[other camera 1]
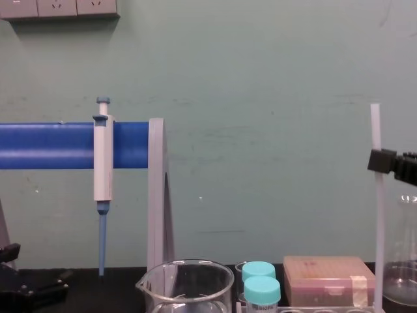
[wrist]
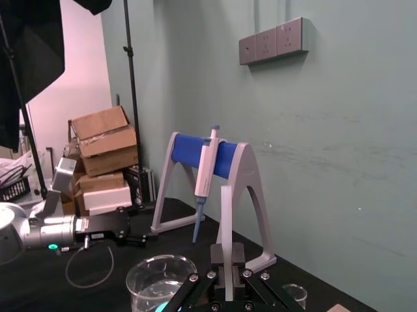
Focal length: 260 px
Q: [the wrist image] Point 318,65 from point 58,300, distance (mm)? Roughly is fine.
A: 819 mm
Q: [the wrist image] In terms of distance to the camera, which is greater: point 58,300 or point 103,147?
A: point 103,147
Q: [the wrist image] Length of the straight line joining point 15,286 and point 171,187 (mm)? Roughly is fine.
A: 1186 mm
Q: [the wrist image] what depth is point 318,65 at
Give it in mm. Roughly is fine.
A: 713 mm
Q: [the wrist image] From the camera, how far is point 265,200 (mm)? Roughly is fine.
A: 961 mm
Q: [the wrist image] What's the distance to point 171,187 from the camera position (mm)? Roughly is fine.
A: 1687 mm
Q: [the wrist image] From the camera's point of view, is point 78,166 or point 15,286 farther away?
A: point 78,166
